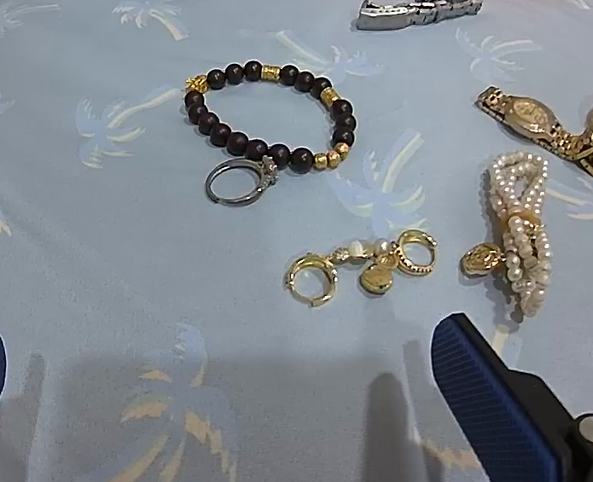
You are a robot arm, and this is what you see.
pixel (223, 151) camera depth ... 19 cm
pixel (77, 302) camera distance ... 15 cm
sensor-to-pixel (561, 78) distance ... 22 cm
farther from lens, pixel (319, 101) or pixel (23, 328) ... pixel (319, 101)
